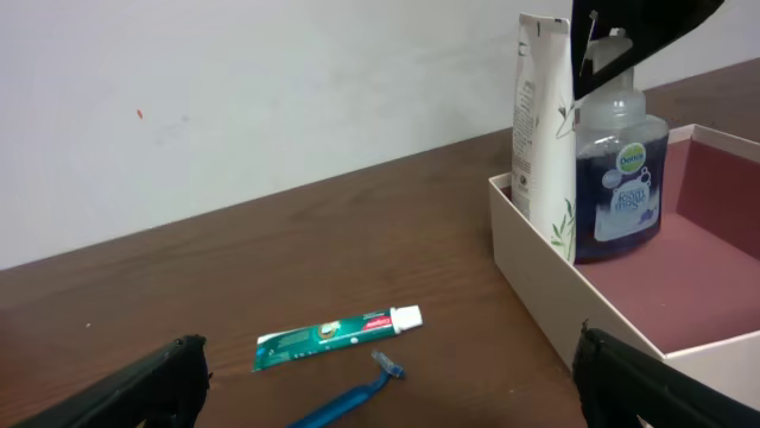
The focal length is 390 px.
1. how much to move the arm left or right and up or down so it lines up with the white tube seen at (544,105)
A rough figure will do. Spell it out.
four inches right, one inch up
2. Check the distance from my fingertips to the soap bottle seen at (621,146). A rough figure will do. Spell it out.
ten inches
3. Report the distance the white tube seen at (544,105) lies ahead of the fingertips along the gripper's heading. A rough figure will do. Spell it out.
seven inches
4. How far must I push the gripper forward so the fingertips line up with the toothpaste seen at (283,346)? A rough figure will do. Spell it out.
seven inches
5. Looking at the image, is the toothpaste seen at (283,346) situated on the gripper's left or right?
left
